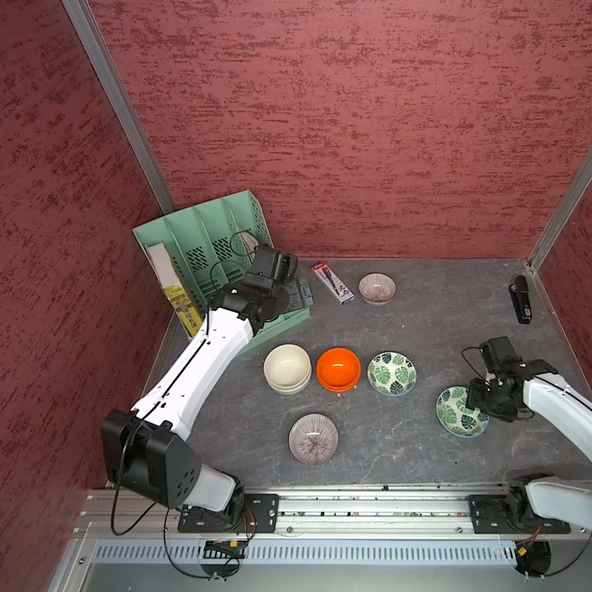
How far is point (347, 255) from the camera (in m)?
1.260
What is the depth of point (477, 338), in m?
1.039
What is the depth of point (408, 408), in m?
0.908
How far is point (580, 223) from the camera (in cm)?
104.6
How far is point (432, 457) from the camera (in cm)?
83.3
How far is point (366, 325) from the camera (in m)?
1.065
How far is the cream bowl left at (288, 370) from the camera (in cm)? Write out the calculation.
Physical span ≈ 13.1 cm
Endpoints: (288, 343), (288, 396)
Span in the image = 396 − 343 = 53 px
Focal length ≈ 360 px
Distance = focal length × physical span / span in the image = 360 × 13.1 / 53 = 89.0 cm
